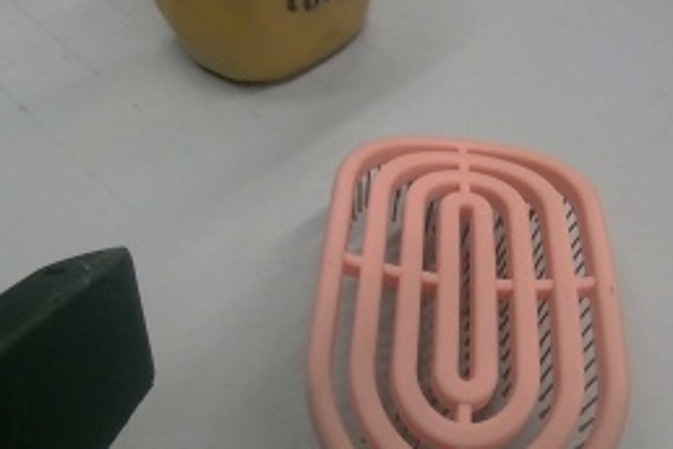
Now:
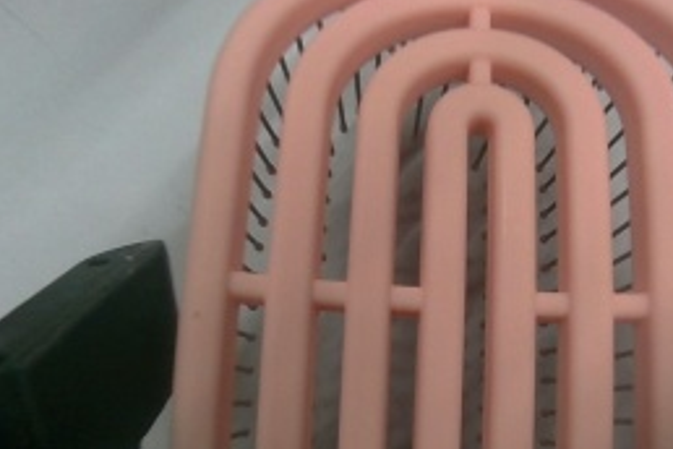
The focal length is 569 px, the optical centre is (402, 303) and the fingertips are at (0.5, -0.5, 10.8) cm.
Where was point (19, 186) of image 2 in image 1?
[179, 242]
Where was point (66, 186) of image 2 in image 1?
[209, 245]
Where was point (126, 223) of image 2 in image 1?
[246, 268]
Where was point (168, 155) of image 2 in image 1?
[275, 233]
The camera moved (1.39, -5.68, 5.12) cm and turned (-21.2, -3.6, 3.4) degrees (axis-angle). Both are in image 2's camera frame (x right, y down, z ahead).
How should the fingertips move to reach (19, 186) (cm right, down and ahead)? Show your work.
Same point in image 1: (179, 242)
Lens distortion: small
Corrected for the turn = (179, 242) rotated by (21.2, 3.6, -3.4) degrees = (187, 28)
Disparity in x = 187 − 19 = 168 px
Pixels from centre = 187 − 402 = -215 px
Depth = (focal length × move right − pixels from centre × move ahead) ÷ disparity = (569 × 1.39 − (-215) × 5.12) ÷ 168 = (790.91 − (-1100.8)) ÷ 168 = 1891.71 ÷ 168 = 11.3 cm
Right of the camera = (x − centre x) × depth ÷ focal length = (19 − 402) × 11.3 ÷ 569 = -7.6 cm
Down from the camera = (y − centre y) × depth ÷ focal length = (186 − 303) × 11.3 ÷ 569 = -2.3 cm
Offset = (right, down, depth) − fingertips = (-7.6, -2.3, 11.3) − (0.5, -0.5, 10.8) = (-8.1, -1.8, 0.5) cm
Between the fingers? no
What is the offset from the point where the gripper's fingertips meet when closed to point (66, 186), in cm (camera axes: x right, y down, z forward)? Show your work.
Same point in image 1: (209, 245)
Lens distortion: small
Corrected for the turn = (209, 245) rotated by (21.2, 3.6, -3.4) degrees = (219, 29)
Disparity in y = 29 − 186 = -157 px
Pixels from centre = 29 − 303 = -274 px
Depth = (focal length × move down − pixels from centre × move ahead) ÷ disparity = (569 × (-5.68) − (-274) × 5.12) ÷ (-157) = (-3231.92 − (-1402.88)) ÷ (-157) = -1829.04 ÷ (-157) = 11.6 cm
Right of the camera = (x − centre x) × depth ÷ focal length = (66 − 402) × 11.6 ÷ 569 = -6.8 cm
Down from the camera = (y − centre y) × depth ÷ focal length = (186 − 303) × 11.6 ÷ 569 = -2.4 cm
Offset = (right, down, depth) − fingertips = (-6.8, -2.4, 11.6) − (0.5, -0.5, 10.8) = (-7.3, -1.9, 0.8) cm
Between the fingers? no
